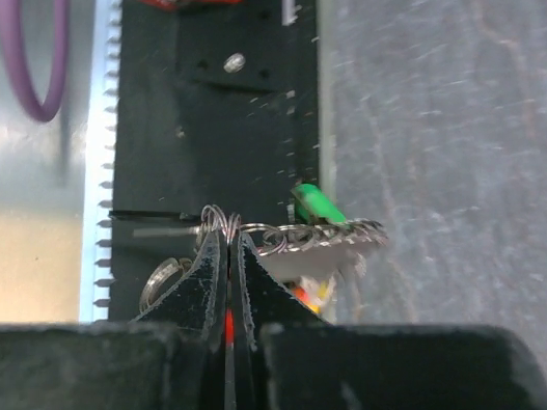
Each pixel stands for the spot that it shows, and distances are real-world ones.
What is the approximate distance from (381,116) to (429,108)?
0.043m

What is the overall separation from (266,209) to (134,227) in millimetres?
83

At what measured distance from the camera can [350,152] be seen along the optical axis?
0.313m

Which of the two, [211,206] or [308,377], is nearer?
[308,377]

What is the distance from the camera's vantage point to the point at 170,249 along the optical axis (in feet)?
0.842

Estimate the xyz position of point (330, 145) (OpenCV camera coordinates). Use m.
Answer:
(0.038, -0.041, 0.308)

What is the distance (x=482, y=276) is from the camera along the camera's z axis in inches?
13.66

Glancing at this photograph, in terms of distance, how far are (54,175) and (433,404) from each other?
0.805 feet

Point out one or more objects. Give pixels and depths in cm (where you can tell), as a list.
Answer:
- keyring (221, 218)
- green-headed key (317, 203): 29.0 cm
- black base plate (213, 127): 27.3 cm

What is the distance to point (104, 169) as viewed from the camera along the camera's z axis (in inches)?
9.74

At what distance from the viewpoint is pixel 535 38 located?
1.283 feet

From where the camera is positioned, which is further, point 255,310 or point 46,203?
point 46,203

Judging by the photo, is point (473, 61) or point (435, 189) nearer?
point (435, 189)

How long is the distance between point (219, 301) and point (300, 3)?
27.6cm

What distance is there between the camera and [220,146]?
27.5 centimetres

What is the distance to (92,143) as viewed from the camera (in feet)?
0.807

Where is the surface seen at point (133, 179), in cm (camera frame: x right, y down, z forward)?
(-8.1, -1.5, 25.1)

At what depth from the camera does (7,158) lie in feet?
0.749
